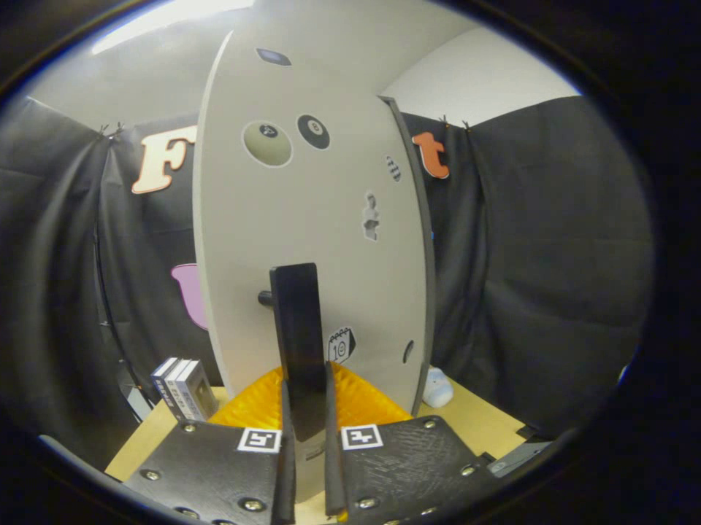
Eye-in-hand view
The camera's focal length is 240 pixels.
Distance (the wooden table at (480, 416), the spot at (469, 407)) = 7 cm.
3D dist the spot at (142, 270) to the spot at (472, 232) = 143 cm.
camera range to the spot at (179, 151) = 66 cm.
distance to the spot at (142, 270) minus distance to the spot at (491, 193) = -43 cm.
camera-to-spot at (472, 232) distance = 107 cm.
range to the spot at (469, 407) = 62 cm.
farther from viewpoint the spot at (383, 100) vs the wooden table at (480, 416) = The wooden table at (480, 416).
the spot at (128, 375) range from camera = 56 cm.
